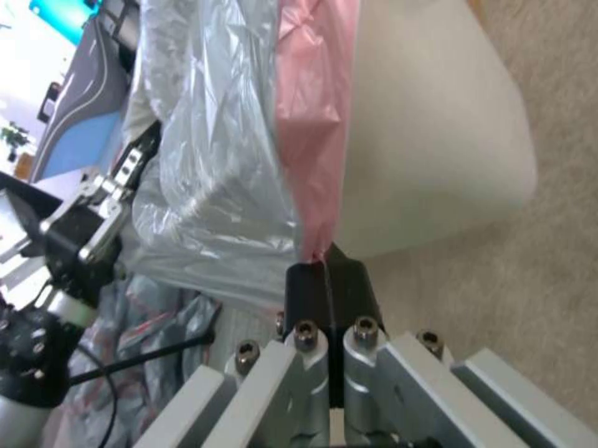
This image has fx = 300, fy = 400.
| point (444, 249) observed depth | 502 millimeters. |
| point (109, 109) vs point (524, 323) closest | Point (524, 323). |
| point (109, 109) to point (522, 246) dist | 6056 millimeters. |
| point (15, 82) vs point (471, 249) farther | Point (15, 82). |
